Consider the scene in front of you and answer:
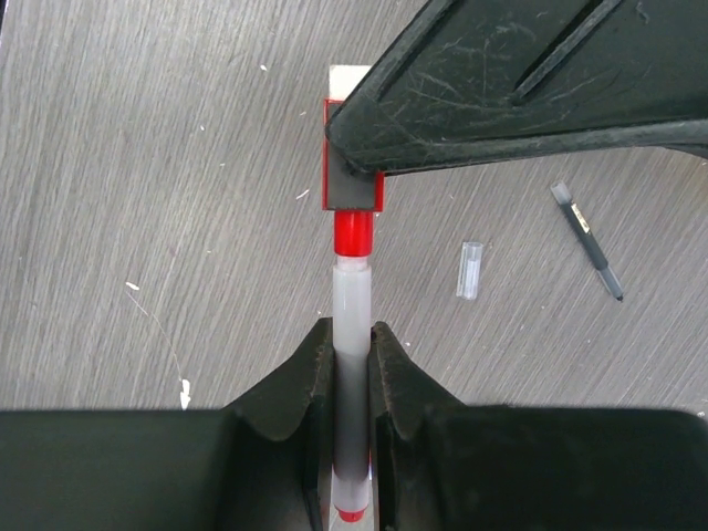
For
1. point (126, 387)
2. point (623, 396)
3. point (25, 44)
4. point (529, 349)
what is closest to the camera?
point (25, 44)

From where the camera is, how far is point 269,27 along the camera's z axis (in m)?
0.267

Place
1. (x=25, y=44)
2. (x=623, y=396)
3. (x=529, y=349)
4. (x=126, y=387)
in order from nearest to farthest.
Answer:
(x=25, y=44)
(x=126, y=387)
(x=529, y=349)
(x=623, y=396)

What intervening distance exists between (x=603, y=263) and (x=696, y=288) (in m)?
0.098

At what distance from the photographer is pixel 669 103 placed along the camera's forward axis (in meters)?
0.090

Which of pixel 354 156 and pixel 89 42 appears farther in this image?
pixel 89 42

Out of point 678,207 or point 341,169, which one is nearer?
point 341,169

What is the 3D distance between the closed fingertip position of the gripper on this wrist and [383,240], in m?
0.180

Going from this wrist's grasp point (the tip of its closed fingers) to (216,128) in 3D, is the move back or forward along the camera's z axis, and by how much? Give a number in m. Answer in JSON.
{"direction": "forward", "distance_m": 0.133}

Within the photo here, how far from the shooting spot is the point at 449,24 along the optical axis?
89 mm

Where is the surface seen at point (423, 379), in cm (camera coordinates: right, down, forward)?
(1.4, 2.3, 9.5)

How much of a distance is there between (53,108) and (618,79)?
0.929 ft

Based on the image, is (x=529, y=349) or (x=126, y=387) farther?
(x=529, y=349)

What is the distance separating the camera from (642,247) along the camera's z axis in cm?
35.9

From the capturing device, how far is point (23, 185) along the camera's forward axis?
0.907 feet

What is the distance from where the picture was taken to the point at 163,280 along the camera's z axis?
311mm

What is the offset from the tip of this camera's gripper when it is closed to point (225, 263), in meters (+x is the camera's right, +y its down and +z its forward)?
(-0.082, -0.021, 0.164)

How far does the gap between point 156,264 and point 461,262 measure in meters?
0.204

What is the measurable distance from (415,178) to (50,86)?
8.48 inches

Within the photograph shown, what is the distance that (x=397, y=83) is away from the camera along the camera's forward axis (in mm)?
92

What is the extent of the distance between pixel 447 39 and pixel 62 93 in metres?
0.253

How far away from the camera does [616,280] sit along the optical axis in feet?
1.192

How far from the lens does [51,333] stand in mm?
311

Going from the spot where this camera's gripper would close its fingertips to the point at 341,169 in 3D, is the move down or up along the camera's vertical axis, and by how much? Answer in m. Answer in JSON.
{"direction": "up", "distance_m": 0.040}

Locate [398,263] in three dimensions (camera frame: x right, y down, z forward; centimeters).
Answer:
(3.1, -0.1, 33.3)

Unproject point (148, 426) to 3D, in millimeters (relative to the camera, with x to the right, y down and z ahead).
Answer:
(-14, 11, 33)

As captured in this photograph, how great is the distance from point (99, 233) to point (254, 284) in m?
0.099
